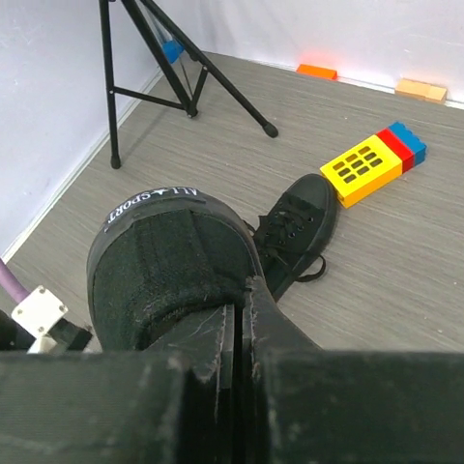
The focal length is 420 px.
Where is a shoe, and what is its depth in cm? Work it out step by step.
Position in the image: (296, 229)
Endpoints: (279, 198), (321, 275)
Size in pixels = √((321 − 279)² + (275 − 198)²) = 88 px
Real size ≈ 12.2 cm
Distance = focal length × real size / size in pixels = 420 × 12.2 / 88 = 58.2 cm
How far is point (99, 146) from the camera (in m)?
0.836
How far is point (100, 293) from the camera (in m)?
0.131
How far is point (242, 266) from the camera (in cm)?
13.4
